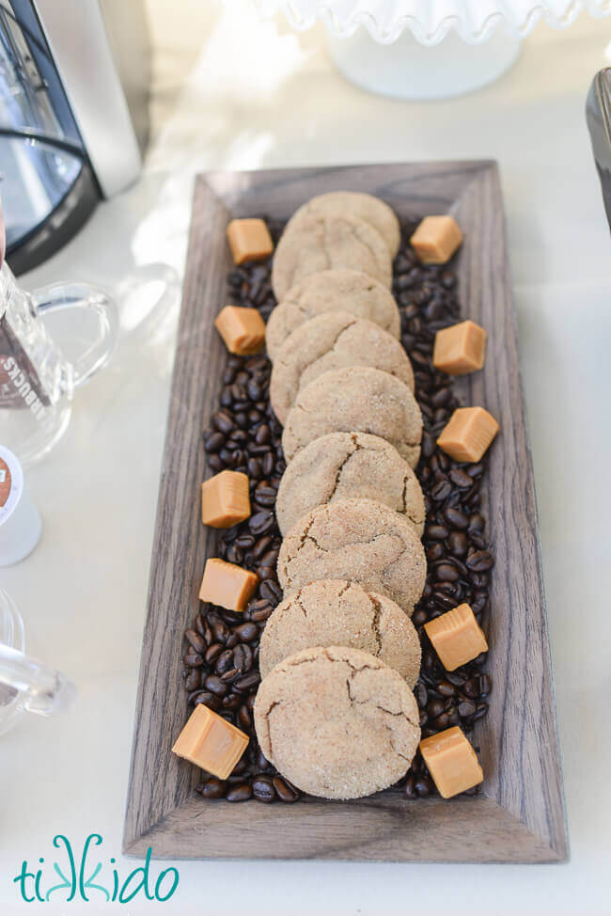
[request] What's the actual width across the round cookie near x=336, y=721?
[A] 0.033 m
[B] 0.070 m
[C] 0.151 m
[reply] B
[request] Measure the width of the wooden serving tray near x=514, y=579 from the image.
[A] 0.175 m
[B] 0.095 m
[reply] A
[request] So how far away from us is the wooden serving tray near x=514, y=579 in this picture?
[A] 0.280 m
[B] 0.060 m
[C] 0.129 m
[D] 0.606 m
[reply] D
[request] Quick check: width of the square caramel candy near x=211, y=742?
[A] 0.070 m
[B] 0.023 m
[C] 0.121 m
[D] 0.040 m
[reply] B
